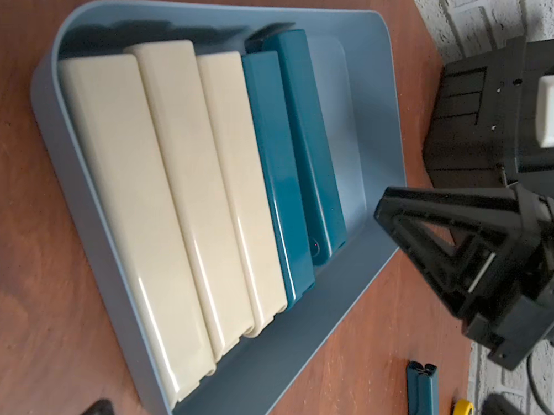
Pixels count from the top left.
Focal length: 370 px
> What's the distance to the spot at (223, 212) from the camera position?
Approx. 18.0 cm
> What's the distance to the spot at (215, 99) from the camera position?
Approx. 17.4 cm
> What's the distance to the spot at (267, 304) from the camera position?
Approx. 20.8 cm
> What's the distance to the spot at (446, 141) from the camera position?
Approx. 47.4 cm
